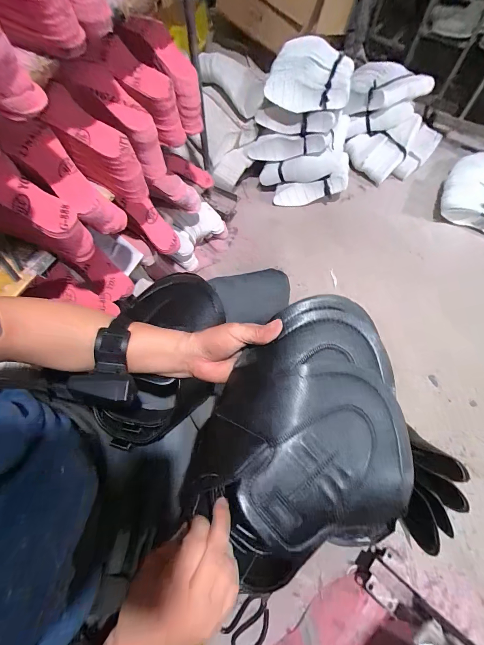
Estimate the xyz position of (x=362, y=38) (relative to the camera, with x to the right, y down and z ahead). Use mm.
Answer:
(499, -1178, 1200)

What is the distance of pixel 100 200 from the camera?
514 mm

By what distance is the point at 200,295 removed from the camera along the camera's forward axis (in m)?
0.459

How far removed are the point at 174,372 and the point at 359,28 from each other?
1.555 metres

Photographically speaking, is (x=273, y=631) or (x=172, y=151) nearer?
(x=273, y=631)

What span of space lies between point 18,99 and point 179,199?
17.52 inches

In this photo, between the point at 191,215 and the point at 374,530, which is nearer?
the point at 374,530

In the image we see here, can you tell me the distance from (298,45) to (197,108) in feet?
2.173

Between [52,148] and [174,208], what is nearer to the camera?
[52,148]

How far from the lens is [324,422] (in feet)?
0.901

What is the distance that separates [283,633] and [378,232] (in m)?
1.258

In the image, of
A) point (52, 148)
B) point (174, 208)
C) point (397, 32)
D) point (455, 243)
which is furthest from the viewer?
point (397, 32)

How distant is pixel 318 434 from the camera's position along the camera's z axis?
27.0cm

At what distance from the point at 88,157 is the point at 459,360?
45.94 inches

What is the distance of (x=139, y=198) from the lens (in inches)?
24.45

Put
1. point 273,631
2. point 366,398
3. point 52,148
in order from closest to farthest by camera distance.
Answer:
point 366,398
point 52,148
point 273,631

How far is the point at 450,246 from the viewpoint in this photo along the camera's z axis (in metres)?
1.087

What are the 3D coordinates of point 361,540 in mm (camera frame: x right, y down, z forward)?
(291, 532, 706)

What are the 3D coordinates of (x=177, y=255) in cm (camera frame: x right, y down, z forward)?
(-21.0, -21.9, 94.0)

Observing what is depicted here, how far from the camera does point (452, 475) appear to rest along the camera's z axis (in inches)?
26.15

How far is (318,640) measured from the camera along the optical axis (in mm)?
620

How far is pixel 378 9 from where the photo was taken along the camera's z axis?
128.8 centimetres

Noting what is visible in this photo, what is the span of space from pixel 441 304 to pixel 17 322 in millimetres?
1193
